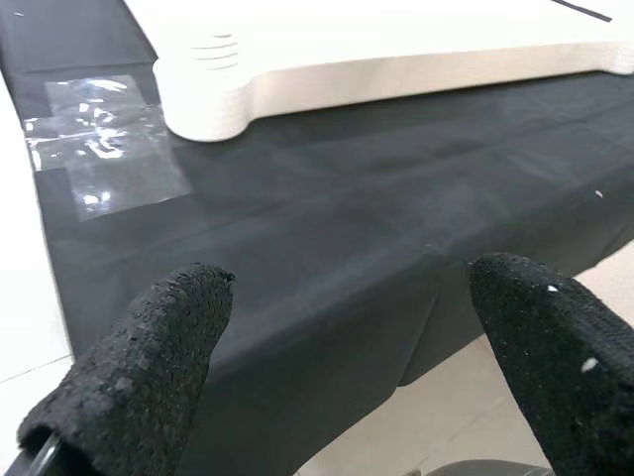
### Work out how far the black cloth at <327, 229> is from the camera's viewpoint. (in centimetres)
19.9 cm

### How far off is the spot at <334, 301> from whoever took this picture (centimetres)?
17.1 cm

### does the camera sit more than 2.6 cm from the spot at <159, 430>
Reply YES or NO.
YES

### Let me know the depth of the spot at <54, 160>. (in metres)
0.208 m

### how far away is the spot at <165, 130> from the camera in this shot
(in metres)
0.237 m

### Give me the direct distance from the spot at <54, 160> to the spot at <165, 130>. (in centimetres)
6.0 cm

